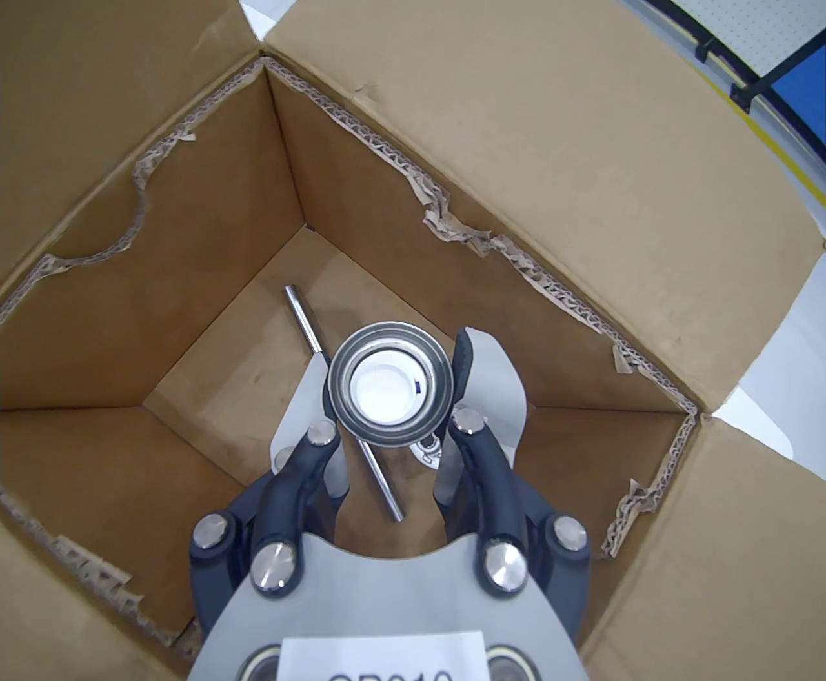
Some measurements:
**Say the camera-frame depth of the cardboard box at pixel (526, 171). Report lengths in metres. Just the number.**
0.156

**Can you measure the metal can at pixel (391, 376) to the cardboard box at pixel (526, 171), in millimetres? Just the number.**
130

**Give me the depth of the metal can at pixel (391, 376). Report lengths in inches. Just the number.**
4.4

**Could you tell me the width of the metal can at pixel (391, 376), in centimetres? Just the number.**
4.4

